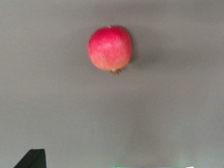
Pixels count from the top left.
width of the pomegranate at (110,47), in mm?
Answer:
77 millimetres
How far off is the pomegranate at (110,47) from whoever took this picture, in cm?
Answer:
50.2 centimetres
